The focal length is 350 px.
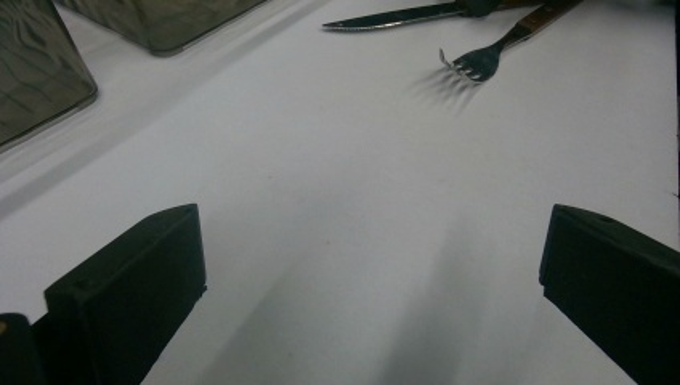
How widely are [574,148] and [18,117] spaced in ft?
0.859

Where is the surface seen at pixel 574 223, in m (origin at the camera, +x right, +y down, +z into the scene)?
(0.050, 0.007, 0.074)

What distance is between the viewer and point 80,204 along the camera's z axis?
0.444 ft

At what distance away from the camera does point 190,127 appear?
165mm

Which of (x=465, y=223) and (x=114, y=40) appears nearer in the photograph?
(x=465, y=223)

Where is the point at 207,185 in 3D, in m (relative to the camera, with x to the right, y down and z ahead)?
(-0.056, -0.003, 0.147)

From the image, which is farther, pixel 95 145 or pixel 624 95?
pixel 624 95

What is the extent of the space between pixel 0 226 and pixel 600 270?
18.5 cm

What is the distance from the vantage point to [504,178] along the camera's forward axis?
0.166 meters

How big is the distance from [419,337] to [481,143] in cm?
10.6

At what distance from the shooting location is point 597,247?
6.9 cm

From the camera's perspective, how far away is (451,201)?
0.507ft

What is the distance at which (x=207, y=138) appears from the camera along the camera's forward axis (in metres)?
0.162

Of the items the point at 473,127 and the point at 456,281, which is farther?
the point at 473,127

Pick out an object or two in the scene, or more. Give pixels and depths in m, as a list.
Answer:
- knife [385,16]: 0.238 m

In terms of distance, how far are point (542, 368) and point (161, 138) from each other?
0.178 meters

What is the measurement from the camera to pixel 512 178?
0.546 feet

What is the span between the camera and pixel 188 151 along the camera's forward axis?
0.156 metres
